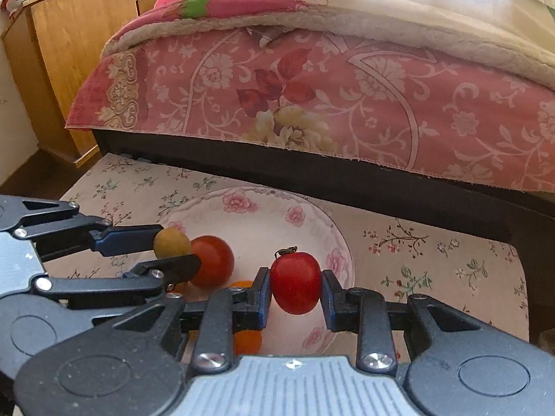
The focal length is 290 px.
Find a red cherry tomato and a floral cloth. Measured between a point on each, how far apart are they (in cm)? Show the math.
Red cherry tomato: at (293, 272), depth ≈ 13.0 cm
Floral cloth: at (400, 257), depth ≈ 23.4 cm
Offset across the image ≈ 9.4 cm
Depth offset = 23.4 - 13.0 = 10.4 cm
Total distance = sqrt(offset across the image^2 + depth offset^2) = sqrt(9.4^2 + 10.4^2) = 14.0 cm
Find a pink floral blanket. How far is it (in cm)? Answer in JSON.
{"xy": [391, 105], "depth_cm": 21.3}
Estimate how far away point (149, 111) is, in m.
0.317
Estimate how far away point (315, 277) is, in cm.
13.2
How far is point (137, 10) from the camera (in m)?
0.624
